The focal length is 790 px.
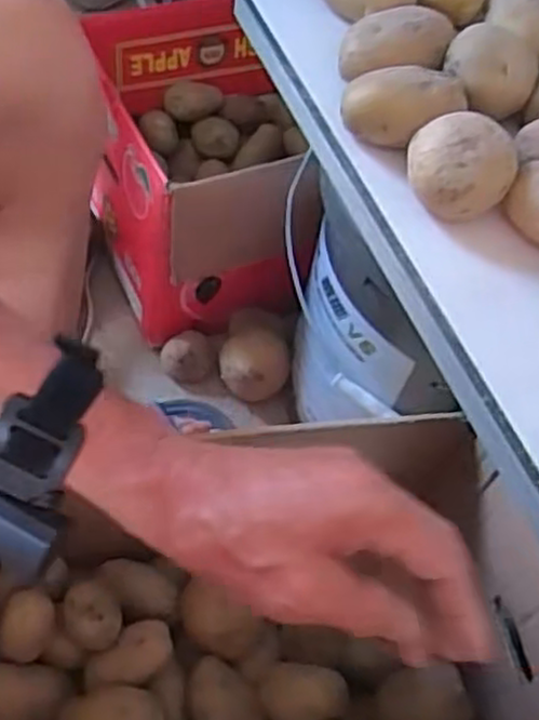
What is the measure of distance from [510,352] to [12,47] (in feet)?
0.984

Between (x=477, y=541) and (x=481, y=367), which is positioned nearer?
(x=481, y=367)

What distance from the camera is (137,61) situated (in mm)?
829

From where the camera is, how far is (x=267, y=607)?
32.8cm

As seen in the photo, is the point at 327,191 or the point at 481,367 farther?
the point at 327,191

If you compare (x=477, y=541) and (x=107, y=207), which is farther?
(x=107, y=207)

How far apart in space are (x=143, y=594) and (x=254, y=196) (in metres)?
0.337

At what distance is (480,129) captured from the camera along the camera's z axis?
450 mm

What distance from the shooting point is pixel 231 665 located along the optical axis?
62.0 centimetres

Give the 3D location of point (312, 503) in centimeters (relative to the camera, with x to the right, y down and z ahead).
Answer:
(1.6, 5.7, 33.1)

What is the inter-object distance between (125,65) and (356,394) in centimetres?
44.8

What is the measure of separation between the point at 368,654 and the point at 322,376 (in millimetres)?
223

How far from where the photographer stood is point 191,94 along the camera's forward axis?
85.5cm

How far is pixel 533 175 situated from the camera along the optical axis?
461mm

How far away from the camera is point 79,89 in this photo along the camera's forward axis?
394 millimetres

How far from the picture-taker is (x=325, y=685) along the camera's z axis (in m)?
0.593

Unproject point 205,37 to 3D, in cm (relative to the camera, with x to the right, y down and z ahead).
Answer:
(-7.0, -35.5, 84.2)

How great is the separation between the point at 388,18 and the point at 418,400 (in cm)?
27.5

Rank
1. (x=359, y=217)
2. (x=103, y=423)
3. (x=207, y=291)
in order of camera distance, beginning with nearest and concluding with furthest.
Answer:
(x=103, y=423) < (x=359, y=217) < (x=207, y=291)

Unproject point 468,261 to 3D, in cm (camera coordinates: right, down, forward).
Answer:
(11.1, -5.7, 46.0)

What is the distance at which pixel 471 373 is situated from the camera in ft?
1.399

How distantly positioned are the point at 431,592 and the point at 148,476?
0.423ft

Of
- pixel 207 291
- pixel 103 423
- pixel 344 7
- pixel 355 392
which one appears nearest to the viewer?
pixel 103 423
